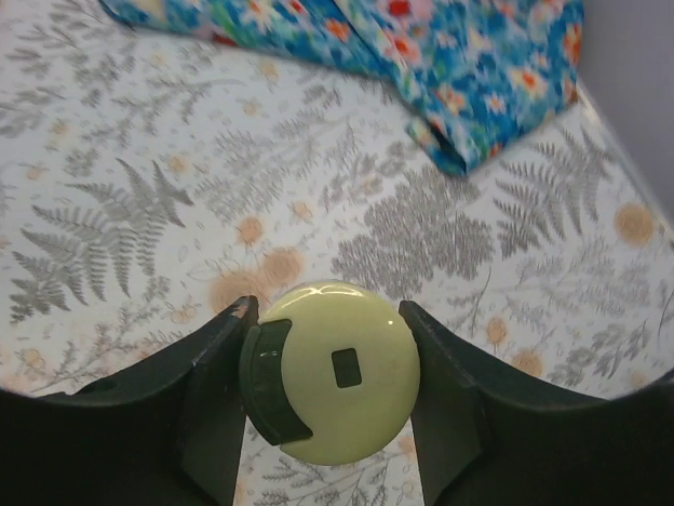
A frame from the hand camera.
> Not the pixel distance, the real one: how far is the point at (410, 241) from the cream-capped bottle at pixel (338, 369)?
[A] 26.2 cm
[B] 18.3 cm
[A]
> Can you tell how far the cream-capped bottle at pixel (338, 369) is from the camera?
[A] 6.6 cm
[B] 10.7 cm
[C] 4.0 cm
[B]
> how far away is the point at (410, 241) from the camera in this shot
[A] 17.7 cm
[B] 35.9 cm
[B]
